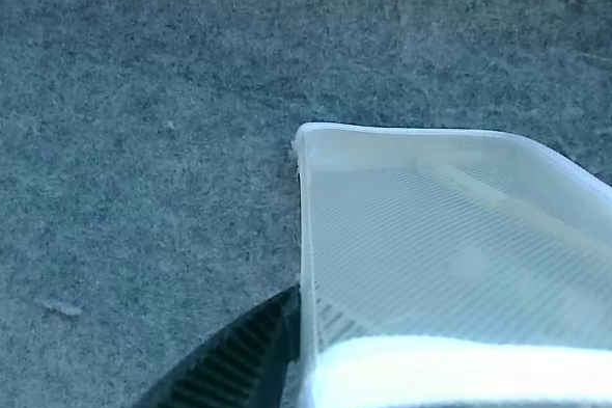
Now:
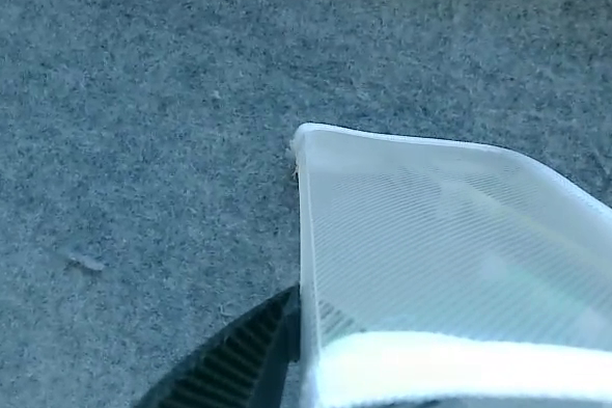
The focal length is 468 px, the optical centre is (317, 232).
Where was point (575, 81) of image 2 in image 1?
[531, 70]
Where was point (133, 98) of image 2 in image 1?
[87, 137]
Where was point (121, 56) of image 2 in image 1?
[71, 96]
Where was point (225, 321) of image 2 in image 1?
hidden
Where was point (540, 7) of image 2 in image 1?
out of view
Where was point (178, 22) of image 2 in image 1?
[123, 54]
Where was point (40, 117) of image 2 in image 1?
out of view
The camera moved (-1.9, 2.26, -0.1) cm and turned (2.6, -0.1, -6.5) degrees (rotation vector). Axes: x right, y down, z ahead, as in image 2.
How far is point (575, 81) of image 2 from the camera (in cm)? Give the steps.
In image 1: (531, 70)
Lens distortion: small
With the camera's turn undone = (531, 70) rotated by (-2.6, 0.1, 6.5) degrees = (545, 118)
Shift in y = 118 - 81 = 37 px
Pixels from centre = 118 - 232 = -114 px
Depth = (focal length * move down - pixels from centre * move ahead) / shift = (468 * 2.26 - (-114) * (-0.1)) / 37 = (1057.68 - 11.4) / 37 = 1046.28 / 37 = 28.3 cm
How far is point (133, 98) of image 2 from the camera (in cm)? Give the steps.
In image 1: (87, 137)
Lens distortion: small
With the camera's turn undone = (87, 137) rotated by (-2.6, 0.1, 6.5) degrees = (101, 134)
Shift in y = 134 - 98 = 36 px
Pixels from centre = 134 - 232 = -98 px
Depth = (focal length * move down - pixels from centre * move ahead) / shift = (468 * 2.26 - (-98) * (-0.1)) / 36 = (1057.68 - 9.8) / 36 = 1047.88 / 36 = 29.1 cm
